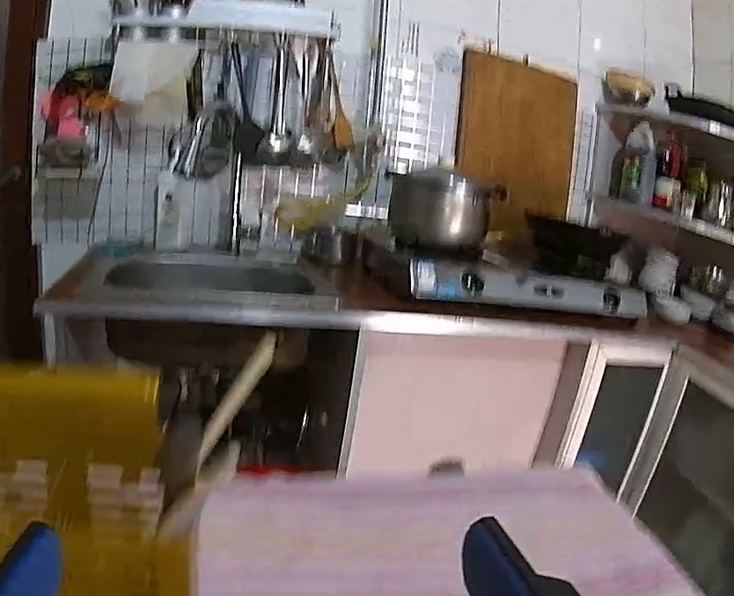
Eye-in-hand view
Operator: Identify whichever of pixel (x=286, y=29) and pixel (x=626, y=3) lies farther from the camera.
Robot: Pixel (x=626, y=3).
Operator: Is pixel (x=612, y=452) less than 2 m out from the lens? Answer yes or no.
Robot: Yes.
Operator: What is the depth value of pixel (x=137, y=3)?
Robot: 1.21 m.
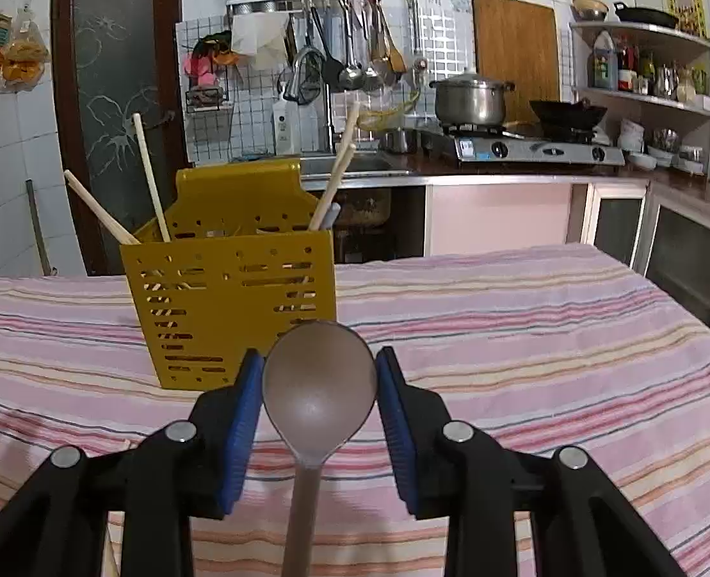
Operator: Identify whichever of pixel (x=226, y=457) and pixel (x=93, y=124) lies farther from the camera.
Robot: Pixel (x=93, y=124).
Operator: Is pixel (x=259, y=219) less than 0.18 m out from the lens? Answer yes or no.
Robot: No.
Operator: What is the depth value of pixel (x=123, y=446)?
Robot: 0.23 m.
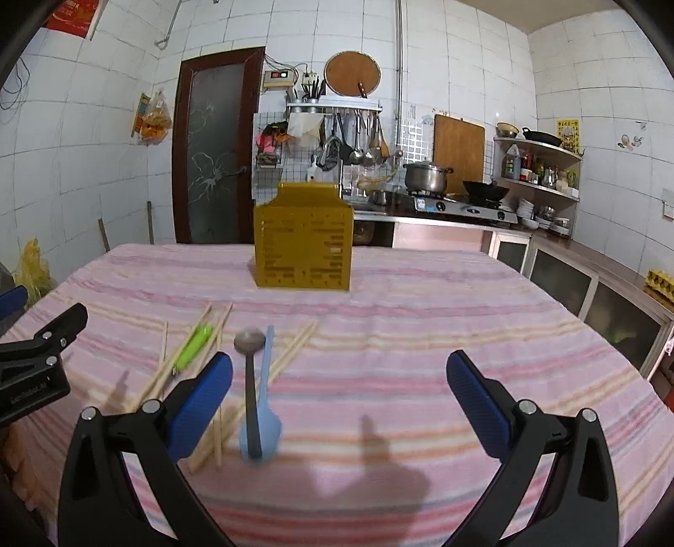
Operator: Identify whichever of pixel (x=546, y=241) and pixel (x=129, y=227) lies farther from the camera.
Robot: Pixel (x=129, y=227).
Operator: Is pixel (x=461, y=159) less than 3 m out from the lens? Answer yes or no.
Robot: Yes.
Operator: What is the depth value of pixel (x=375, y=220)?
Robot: 1.15 m.
